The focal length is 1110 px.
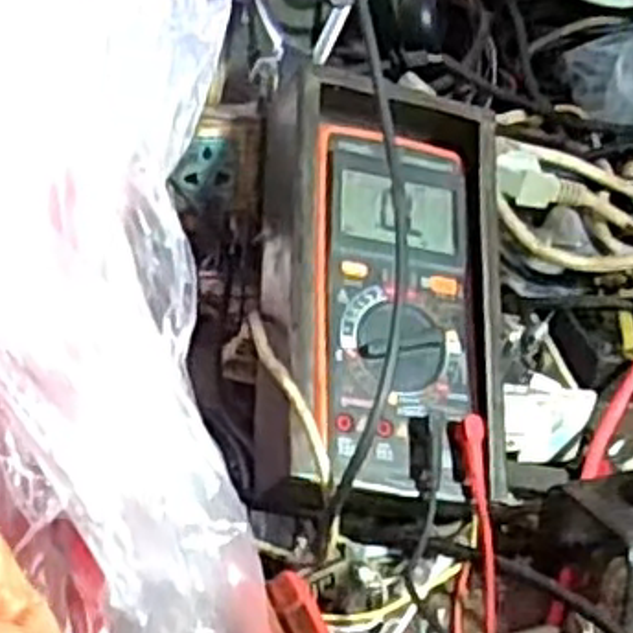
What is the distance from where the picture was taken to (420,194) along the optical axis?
547mm

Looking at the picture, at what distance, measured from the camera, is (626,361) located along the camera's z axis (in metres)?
0.592

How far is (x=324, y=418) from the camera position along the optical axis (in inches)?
18.82

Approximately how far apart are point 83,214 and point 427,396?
195 mm

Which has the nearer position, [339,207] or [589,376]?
[339,207]

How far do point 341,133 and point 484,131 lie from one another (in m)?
0.073

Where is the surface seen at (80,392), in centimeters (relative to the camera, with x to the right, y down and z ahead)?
(-7.7, 2.5, 36.3)

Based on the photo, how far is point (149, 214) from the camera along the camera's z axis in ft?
1.218

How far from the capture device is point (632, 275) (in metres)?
0.621

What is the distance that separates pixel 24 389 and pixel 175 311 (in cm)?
5.7

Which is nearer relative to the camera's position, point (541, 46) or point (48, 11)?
point (48, 11)

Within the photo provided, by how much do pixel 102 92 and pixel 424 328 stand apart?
8.06 inches

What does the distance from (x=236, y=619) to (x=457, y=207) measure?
0.841ft

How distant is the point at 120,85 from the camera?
0.374 m

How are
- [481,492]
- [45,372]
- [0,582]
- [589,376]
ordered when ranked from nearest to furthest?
[0,582], [45,372], [481,492], [589,376]

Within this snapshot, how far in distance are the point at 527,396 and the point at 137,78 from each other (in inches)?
11.38

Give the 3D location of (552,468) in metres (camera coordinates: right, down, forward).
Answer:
(0.125, 0.080, 0.585)

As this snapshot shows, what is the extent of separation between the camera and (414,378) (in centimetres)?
50.3

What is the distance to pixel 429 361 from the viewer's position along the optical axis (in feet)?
1.673

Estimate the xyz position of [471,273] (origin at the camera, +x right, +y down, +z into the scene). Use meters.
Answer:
(0.075, -0.021, 0.536)

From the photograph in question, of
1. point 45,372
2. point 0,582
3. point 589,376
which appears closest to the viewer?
point 0,582

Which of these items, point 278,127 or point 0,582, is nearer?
point 0,582

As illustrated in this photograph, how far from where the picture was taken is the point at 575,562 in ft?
1.648
